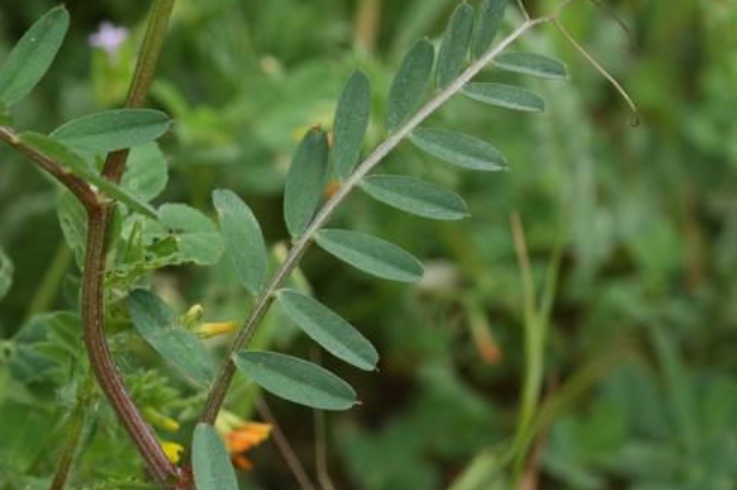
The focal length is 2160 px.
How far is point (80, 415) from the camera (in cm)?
28.0
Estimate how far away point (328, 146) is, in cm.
28.2
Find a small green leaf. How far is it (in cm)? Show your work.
Position in the image: (297, 381)
Opposite edges: (235, 358), (355, 400)
Apparent size = sqrt((355 - 235)^2 + (400 - 358)^2) = 127 px
Real size: about 1.6 cm
Distance = focal length * real size / apparent size = 2160 * 1.6 / 127 = 27.2 cm
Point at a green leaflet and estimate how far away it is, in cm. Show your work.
Position in the image: (112, 130)
Opposite edges: (51, 137), (170, 122)
Apparent size = sqrt((170 - 51)^2 + (137 - 122)^2) = 120 px
Real size: about 1.5 cm
Distance = focal length * real size / apparent size = 2160 * 1.5 / 120 = 27.0 cm
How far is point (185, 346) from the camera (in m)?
0.27
